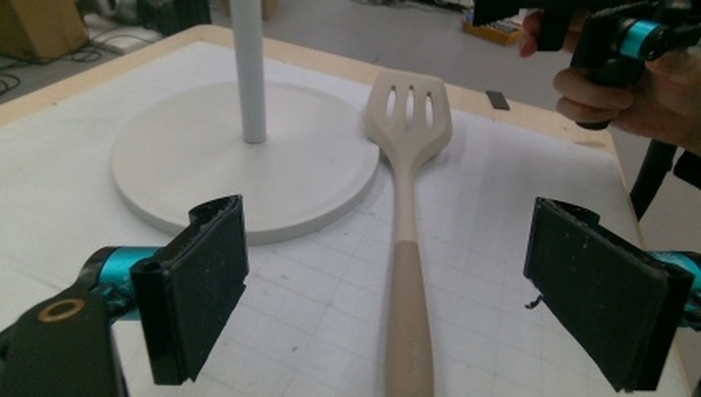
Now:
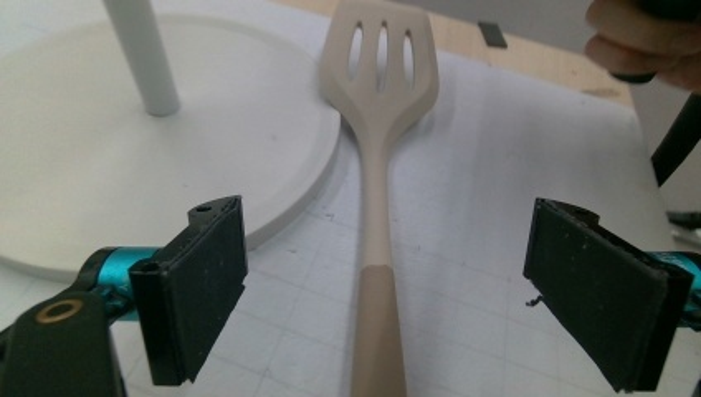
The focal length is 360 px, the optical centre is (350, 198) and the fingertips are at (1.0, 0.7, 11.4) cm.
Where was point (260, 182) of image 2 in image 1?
[320, 189]
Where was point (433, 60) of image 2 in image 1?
[448, 112]
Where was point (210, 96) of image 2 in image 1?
[287, 133]
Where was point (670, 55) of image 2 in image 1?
[612, 109]
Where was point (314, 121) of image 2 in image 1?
[360, 151]
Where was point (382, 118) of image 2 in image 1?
[410, 150]
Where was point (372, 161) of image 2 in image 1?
[402, 178]
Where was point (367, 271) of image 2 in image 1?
[399, 245]
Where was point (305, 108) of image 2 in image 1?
[353, 143]
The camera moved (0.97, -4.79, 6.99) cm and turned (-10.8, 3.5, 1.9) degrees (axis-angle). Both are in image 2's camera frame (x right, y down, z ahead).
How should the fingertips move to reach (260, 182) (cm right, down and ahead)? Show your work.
Same point in image 1: (320, 189)
Lens distortion: small
With the camera's turn undone = (320, 189) rotated by (10.8, -3.5, -1.9) degrees = (295, 121)
Disparity in y = 121 - 182 = -61 px
Pixels from centre = 121 - 198 = -77 px
Depth = (focal length * move down - pixels from centre * move ahead) / disparity = (360 * (-4.79) - (-77) * 6.99) / (-61) = (-1724.4 - (-538.23)) / (-61) = -1186.17 / (-61) = 19.4 cm
Right of the camera = (x - centre x) * depth / focal length = (260 - 350) * 19.4 / 360 = -4.8 cm
Down from the camera = (y - centre y) * depth / focal length = (182 - 198) * 19.4 / 360 = -0.9 cm
Offset = (right, down, depth) - fingertips = (-4.8, -0.9, 19.4) - (1.0, 0.7, 11.4) = (-5.8, -1.6, 8.0) cm
Would the fingertips close on that exact spot? no
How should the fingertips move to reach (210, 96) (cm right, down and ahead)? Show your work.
Same point in image 1: (287, 133)
Lens distortion: small
With the camera's turn undone = (287, 133) rotated by (10.8, -3.5, -1.9) degrees = (256, 61)
Disparity in x = 256 - 210 = 46 px
Pixels from centre = 256 - 350 = -94 px
Depth = (focal length * move right - pixels from centre * move ahead) / disparity = (360 * 0.97 - (-94) * 6.99) / 46 = (349.2 - (-657.06)) / 46 = 1006.26 / 46 = 21.9 cm
Right of the camera = (x - centre x) * depth / focal length = (210 - 350) * 21.9 / 360 = -8.5 cm
Down from the camera = (y - centre y) * depth / focal length = (96 - 198) * 21.9 / 360 = -6.2 cm
Offset = (right, down, depth) - fingertips = (-8.5, -6.2, 21.9) - (1.0, 0.7, 11.4) = (-9.5, -6.9, 10.5) cm
Would the fingertips close on that exact spot? no
